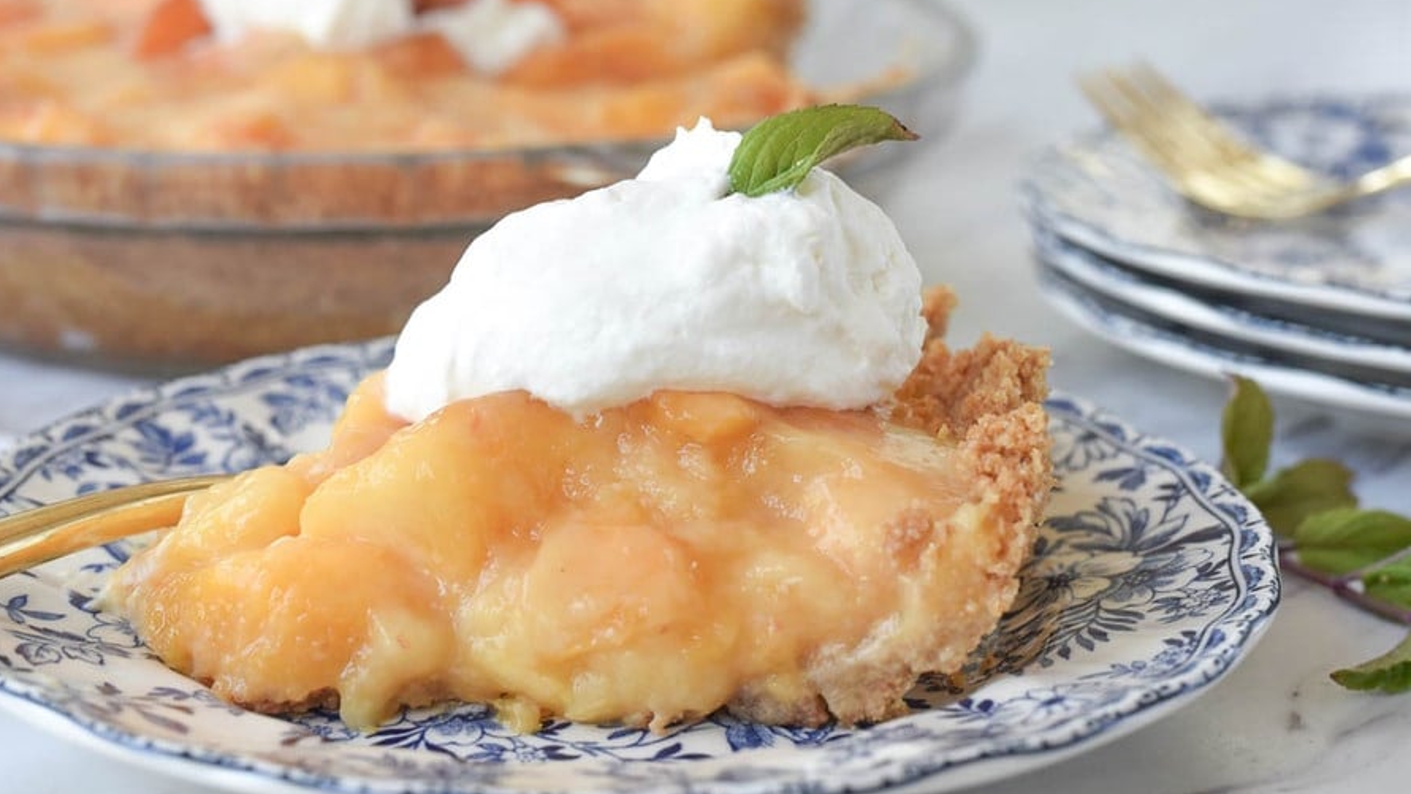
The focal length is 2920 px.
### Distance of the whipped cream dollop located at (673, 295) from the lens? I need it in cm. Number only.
37.7

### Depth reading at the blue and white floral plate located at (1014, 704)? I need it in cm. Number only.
35.6

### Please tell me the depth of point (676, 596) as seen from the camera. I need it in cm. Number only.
36.5

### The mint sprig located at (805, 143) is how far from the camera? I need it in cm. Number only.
38.3

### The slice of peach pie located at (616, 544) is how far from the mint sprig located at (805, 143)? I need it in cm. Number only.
5.9

